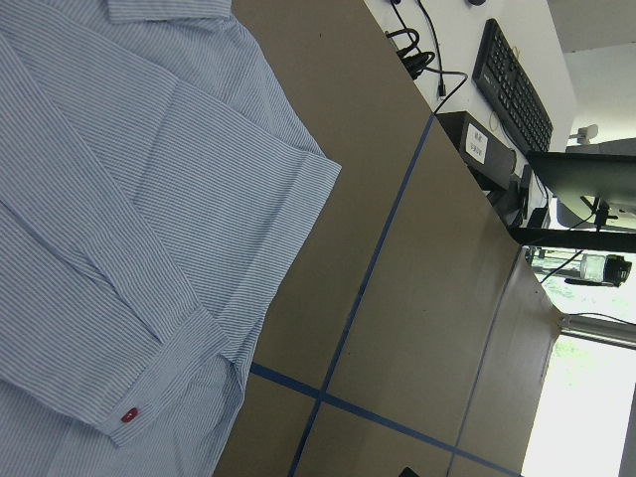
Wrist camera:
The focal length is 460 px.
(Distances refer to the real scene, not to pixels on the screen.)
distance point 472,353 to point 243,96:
61.7 cm
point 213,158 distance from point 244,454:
28.3 cm
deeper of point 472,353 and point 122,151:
point 472,353
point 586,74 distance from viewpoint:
199.7 cm
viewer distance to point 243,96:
40.4 cm
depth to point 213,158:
38.7 cm
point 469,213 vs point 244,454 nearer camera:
point 244,454
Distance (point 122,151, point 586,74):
221.7 cm
